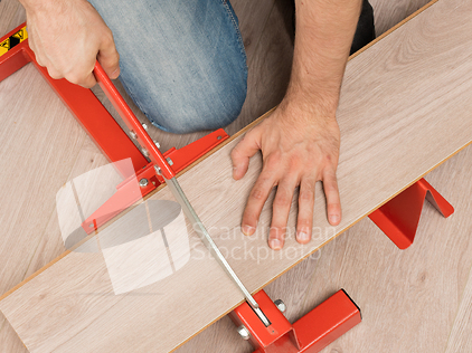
* **the metal lever arm at [171, 182] depth from viewpoint:** 94.1 cm
